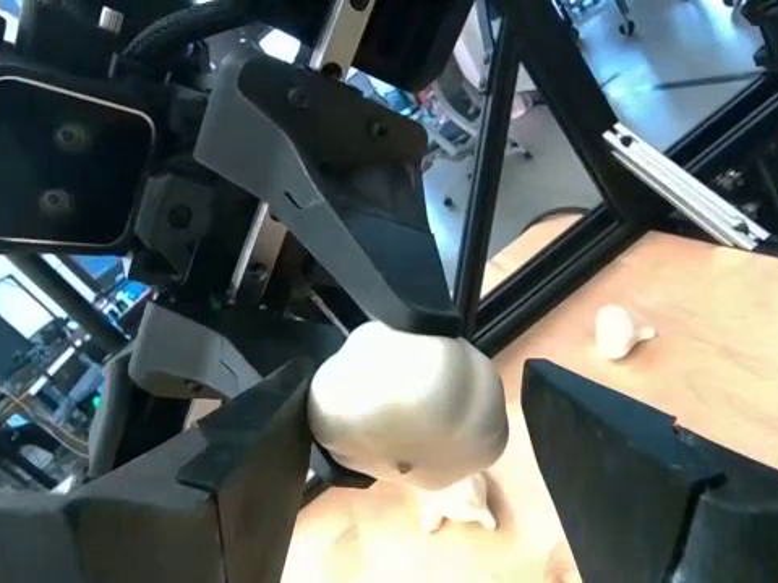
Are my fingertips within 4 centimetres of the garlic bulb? Yes.
